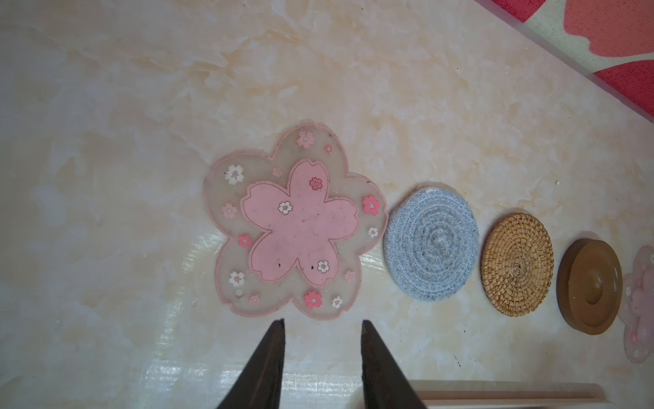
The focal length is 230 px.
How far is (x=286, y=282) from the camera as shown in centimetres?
18.7

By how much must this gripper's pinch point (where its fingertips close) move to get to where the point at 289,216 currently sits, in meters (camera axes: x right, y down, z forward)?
(-0.028, -0.038, 0.093)

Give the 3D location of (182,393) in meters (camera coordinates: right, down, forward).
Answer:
(-0.102, 0.130, 0.165)

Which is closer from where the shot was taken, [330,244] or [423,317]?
[330,244]

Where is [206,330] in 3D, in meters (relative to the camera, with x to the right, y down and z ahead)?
(-0.086, 0.090, 0.170)

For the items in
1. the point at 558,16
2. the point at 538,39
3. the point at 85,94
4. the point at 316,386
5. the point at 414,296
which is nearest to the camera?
the point at 85,94

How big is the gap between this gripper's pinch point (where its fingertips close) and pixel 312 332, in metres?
0.111

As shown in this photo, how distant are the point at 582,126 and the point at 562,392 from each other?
31.5cm

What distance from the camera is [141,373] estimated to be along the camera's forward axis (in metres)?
0.158

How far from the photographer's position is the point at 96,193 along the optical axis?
0.499 feet

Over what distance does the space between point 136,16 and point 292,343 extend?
256 mm

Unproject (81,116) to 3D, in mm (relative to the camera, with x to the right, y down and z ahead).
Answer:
(-160, -52, 150)

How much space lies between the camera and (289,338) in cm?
18.7

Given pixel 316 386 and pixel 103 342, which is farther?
pixel 316 386

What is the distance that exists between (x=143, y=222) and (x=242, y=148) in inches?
3.29

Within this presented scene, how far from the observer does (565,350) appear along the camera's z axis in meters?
0.283

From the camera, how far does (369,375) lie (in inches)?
2.94

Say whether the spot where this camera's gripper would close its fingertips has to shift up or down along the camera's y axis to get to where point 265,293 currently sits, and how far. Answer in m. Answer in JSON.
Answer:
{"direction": "down", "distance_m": 0.019}

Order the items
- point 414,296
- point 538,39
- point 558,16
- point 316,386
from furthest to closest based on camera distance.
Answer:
1. point 538,39
2. point 558,16
3. point 414,296
4. point 316,386

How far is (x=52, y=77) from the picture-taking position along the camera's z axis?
5.77 inches

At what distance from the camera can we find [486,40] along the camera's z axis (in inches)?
9.98

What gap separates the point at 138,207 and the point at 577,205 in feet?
1.562

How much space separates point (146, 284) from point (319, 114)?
177 millimetres

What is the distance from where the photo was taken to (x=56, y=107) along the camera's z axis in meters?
0.147

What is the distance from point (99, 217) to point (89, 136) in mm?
51

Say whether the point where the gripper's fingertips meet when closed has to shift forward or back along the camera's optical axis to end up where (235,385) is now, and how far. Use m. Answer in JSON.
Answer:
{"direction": "back", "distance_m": 0.033}
